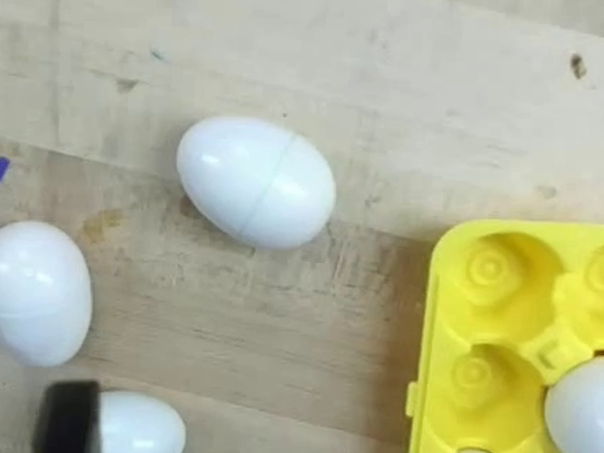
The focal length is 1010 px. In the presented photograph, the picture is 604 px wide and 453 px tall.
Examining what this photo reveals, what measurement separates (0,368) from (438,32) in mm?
231

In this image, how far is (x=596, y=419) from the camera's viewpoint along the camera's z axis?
1.271ft

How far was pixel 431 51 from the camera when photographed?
394mm

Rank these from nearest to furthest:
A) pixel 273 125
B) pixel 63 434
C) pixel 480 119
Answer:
pixel 63 434 → pixel 273 125 → pixel 480 119

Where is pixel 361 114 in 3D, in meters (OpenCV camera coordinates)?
(0.022, -0.043, 0.401)

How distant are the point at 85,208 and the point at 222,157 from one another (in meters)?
0.078

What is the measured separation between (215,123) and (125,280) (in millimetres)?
88

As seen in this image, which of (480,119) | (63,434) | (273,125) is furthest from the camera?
(480,119)

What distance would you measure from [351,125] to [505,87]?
5.9 cm

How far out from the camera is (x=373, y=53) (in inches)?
15.51

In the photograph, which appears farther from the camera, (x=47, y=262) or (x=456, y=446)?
(x=456, y=446)

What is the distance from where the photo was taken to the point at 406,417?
44.2 cm

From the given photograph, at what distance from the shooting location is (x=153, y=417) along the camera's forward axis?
41.2cm

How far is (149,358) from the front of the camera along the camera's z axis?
0.433m

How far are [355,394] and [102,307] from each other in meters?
0.116

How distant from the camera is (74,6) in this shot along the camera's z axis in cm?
38.8

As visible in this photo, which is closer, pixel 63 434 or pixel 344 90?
pixel 63 434

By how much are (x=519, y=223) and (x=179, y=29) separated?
0.147 metres

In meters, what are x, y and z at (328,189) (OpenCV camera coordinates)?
(0.009, -0.013, 0.379)

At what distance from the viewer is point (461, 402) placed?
1.425 ft

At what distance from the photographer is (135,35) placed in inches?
15.40

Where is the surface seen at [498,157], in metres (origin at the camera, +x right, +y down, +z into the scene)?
(0.075, -0.026, 0.407)
